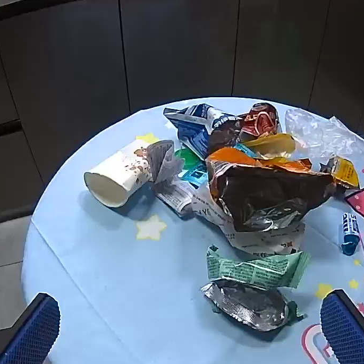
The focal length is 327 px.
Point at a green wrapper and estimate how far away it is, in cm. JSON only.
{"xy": [255, 271], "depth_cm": 27.7}
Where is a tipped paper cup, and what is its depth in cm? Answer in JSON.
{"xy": [117, 175], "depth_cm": 36.9}
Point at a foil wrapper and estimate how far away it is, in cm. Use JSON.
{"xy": [250, 308], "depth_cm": 29.2}
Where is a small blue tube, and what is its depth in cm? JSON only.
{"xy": [349, 233], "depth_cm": 35.0}
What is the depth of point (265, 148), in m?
0.463
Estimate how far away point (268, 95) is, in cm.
107.9
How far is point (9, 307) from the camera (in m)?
0.885
